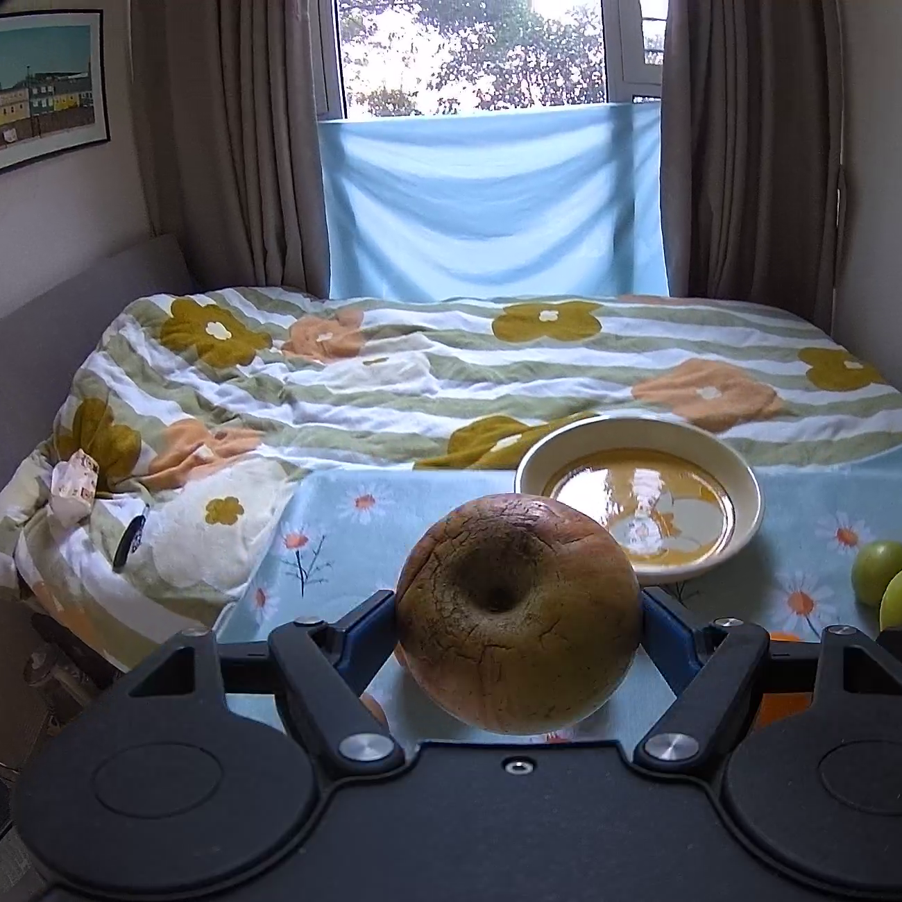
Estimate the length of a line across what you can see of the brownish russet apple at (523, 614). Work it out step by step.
Physical span: about 6.3 cm
Edge pixels: (396, 614), (640, 614)
Apparent span = 640 - 396 = 244 px
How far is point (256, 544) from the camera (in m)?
0.685
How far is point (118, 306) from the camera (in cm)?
104.9
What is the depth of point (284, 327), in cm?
128.6
